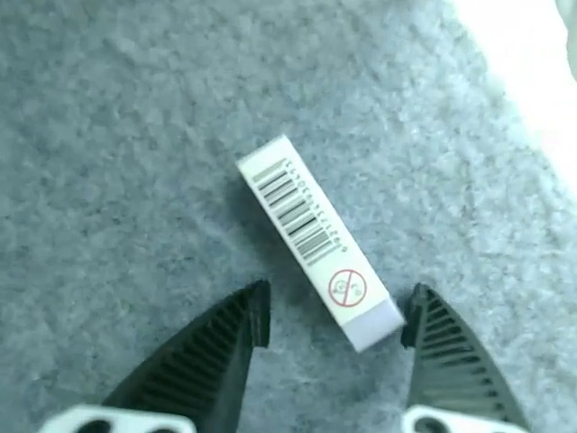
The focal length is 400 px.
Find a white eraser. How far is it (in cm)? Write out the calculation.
Location: (315, 239)
Endpoints: (259, 149), (382, 338)
Size in pixels = sqrt((382 - 259)^2 + (338 - 149)^2) = 225 px
True size: about 5.9 cm
Depth = focal length * true size / size in pixels = 400 * 5.9 / 225 = 10.5 cm
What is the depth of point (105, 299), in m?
0.119
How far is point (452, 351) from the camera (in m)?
0.093
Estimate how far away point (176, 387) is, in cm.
8.4
